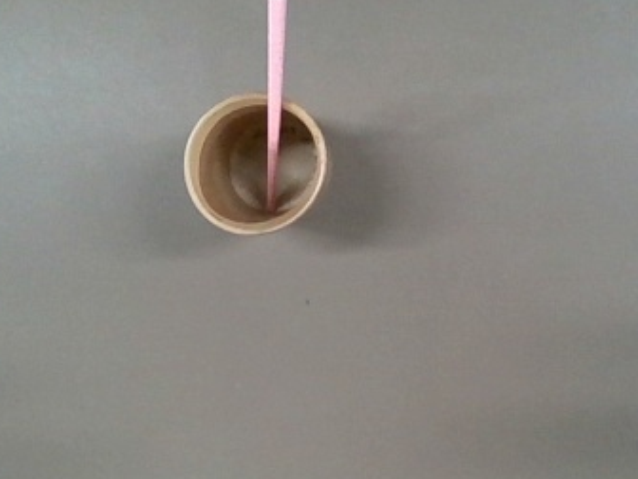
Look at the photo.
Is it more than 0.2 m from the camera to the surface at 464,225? Yes
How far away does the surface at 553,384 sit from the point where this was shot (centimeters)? The camera is 55.6 cm from the surface at 553,384.
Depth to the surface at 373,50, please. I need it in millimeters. About 538 mm.
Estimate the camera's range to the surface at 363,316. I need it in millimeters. It's 559 mm away.
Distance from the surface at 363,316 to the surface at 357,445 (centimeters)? It comes to 10.5 cm.
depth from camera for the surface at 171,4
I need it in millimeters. Approximately 543 mm.
